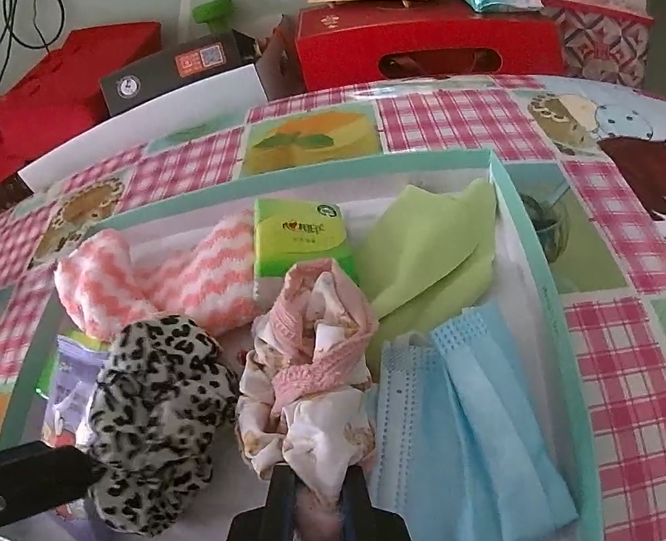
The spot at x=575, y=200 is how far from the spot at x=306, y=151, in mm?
201
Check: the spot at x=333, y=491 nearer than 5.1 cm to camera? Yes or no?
No
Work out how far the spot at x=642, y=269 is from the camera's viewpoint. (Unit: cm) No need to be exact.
18
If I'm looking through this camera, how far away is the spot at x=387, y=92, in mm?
362
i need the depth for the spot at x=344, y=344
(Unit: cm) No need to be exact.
13
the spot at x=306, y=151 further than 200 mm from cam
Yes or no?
Yes
